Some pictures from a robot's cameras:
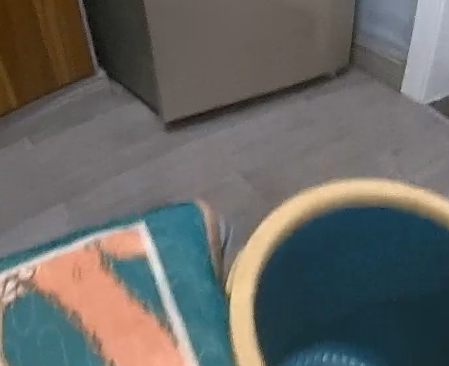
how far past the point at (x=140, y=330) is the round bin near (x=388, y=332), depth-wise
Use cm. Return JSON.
{"value_cm": 15}
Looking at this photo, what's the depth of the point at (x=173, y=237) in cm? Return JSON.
{"value_cm": 34}
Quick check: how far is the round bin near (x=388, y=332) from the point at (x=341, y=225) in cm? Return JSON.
{"value_cm": 17}
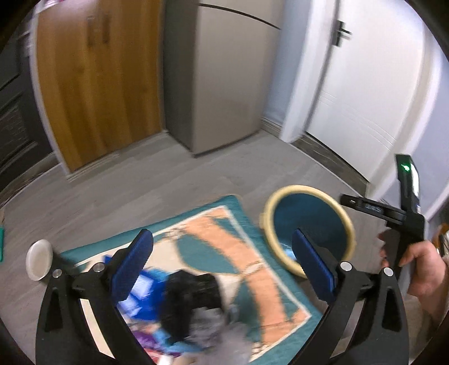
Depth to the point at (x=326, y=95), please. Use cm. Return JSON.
{"value_cm": 102}
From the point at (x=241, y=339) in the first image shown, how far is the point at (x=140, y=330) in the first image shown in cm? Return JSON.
{"value_cm": 8}
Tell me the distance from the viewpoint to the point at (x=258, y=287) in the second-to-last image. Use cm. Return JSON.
{"value_cm": 28}
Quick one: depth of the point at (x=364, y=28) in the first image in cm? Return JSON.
{"value_cm": 106}
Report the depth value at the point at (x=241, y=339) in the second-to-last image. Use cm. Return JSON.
{"value_cm": 24}
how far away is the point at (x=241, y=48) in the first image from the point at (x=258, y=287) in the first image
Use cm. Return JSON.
{"value_cm": 67}
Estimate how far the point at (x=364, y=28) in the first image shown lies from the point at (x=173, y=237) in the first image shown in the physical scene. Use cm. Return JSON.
{"value_cm": 98}
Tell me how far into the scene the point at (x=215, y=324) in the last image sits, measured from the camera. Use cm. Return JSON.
{"value_cm": 19}
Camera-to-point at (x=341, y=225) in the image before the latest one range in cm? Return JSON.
{"value_cm": 35}
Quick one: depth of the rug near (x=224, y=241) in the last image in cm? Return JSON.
{"value_cm": 35}
